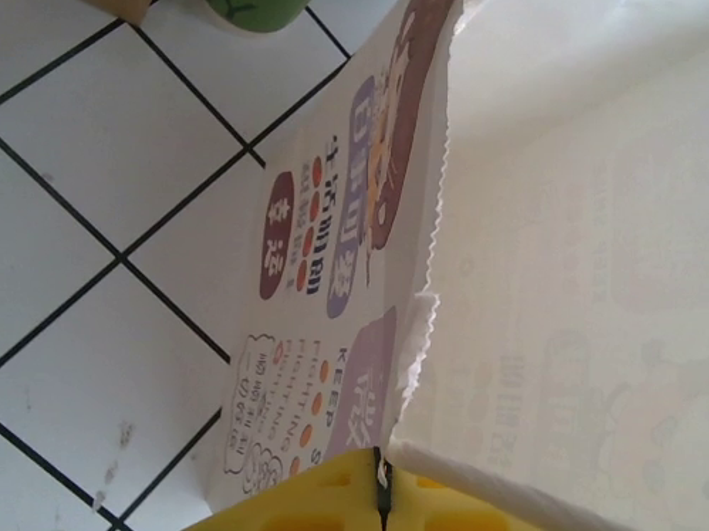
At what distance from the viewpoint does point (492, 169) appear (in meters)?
0.308

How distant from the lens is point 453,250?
0.323 m

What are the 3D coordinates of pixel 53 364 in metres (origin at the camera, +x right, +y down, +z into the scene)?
(-0.156, 0.051, 0.295)

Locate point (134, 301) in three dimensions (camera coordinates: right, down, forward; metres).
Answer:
(-0.121, 0.020, 0.314)

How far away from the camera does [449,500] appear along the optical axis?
0.240ft

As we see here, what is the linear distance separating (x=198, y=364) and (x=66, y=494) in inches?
3.59

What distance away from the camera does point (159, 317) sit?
318mm

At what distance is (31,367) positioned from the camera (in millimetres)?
291

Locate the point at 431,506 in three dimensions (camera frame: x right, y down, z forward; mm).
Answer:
(10, 31, 72)

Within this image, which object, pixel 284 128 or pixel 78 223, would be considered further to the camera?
pixel 284 128

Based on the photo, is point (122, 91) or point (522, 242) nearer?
point (522, 242)

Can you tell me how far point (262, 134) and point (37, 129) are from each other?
12.3 centimetres

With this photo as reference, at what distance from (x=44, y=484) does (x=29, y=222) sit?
135 millimetres

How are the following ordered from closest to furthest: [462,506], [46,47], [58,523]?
[462,506] → [58,523] → [46,47]

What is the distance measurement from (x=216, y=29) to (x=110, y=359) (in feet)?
0.683

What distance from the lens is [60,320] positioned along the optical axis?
0.980 feet

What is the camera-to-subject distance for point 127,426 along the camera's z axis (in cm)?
30.4

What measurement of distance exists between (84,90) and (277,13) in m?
0.117

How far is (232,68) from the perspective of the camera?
0.354 m

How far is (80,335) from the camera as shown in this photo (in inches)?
11.88

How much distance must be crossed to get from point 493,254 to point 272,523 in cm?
24.9

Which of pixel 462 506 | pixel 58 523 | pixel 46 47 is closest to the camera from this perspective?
pixel 462 506
